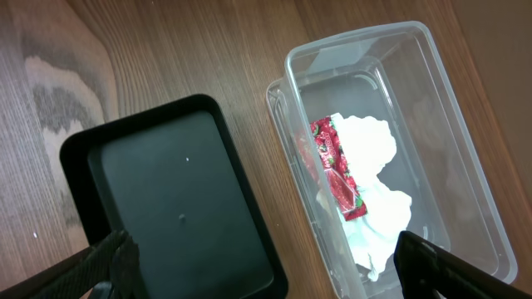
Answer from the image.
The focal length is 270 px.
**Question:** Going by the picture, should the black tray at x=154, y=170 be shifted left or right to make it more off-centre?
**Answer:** Left.

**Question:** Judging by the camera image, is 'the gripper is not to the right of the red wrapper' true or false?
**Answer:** True.

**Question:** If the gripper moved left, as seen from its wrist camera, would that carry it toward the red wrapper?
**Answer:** No.

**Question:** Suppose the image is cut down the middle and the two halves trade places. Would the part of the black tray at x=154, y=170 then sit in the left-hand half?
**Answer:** No.

